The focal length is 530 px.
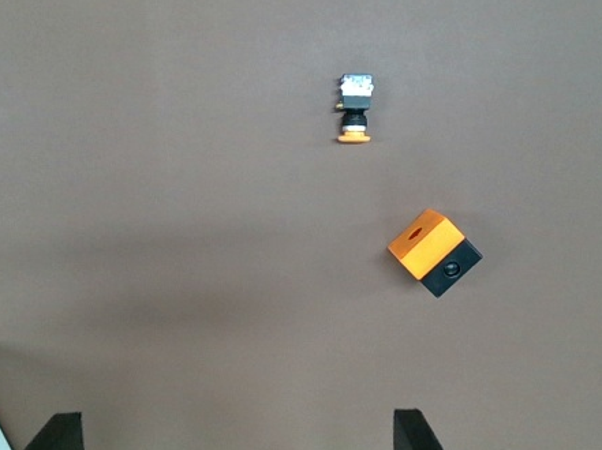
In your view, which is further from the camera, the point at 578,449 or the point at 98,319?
the point at 578,449

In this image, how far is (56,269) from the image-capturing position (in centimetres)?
66.6

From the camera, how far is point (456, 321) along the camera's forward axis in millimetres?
701

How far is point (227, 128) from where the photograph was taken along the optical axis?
64.4 cm

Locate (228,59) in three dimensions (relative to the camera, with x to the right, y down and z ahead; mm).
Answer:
(-87, -198, 629)

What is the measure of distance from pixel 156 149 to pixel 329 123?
8.47 inches

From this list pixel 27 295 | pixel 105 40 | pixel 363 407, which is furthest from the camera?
pixel 363 407

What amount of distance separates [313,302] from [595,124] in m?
0.410

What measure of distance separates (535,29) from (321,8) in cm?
25.5

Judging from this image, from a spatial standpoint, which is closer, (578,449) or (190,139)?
(190,139)

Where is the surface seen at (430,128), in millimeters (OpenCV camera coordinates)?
(157, -117, 653)

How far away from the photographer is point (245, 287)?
0.681 metres

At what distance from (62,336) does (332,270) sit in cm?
36.7

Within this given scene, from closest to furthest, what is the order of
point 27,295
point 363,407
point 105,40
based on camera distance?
point 105,40, point 27,295, point 363,407

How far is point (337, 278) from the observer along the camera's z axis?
26.92 inches

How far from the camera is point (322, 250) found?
67.6cm

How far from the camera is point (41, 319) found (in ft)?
2.219

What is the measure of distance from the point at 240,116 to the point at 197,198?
11.5 cm

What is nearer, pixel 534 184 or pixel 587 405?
pixel 534 184

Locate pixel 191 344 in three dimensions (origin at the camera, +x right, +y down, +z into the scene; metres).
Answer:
(-0.145, 0.158, 0.692)

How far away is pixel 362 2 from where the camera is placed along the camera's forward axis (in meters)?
0.622

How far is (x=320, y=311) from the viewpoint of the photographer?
0.691 meters

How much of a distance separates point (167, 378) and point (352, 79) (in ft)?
1.483
